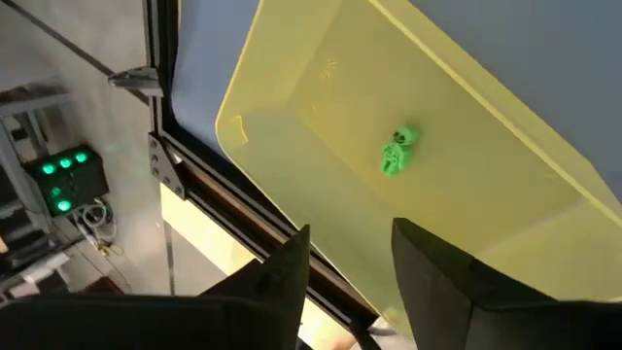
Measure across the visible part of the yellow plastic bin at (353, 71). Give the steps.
Real size: about 13.4 cm
Opposite edges: (336, 266), (499, 83)
Apparent size = sqrt((499 - 336)^2 + (266 - 83)^2) = 245 px
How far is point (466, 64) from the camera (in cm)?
15.2
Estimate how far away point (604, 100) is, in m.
0.141
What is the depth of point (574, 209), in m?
0.166
